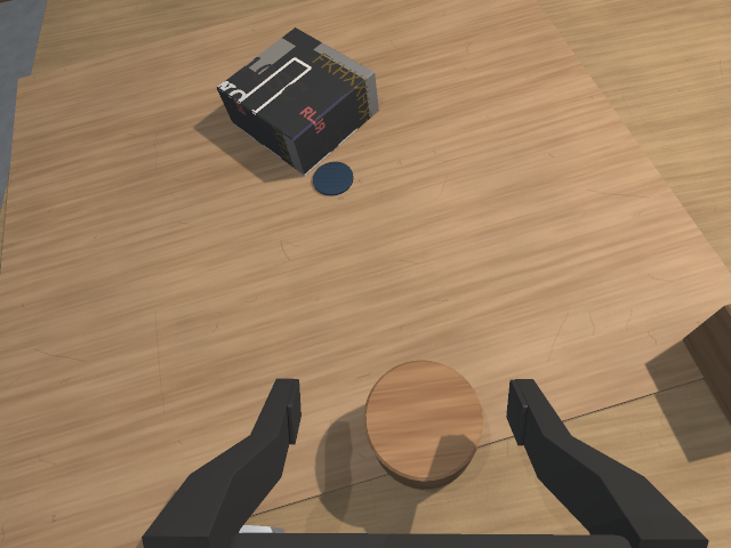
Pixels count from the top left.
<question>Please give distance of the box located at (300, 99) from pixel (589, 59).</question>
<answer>About 18.7 centimetres.</answer>
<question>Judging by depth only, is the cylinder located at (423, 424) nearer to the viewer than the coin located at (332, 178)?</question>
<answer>Yes.</answer>
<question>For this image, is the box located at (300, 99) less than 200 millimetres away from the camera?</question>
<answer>No.</answer>
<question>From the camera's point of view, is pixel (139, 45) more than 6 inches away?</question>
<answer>Yes.</answer>
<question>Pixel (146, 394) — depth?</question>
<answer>About 25.0 centimetres.</answer>
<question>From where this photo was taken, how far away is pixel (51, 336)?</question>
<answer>About 27.1 centimetres.</answer>
